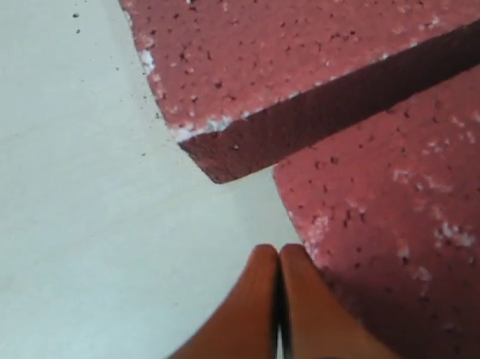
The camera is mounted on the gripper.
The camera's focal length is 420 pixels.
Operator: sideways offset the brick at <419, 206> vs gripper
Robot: Close to 1.2 in right.
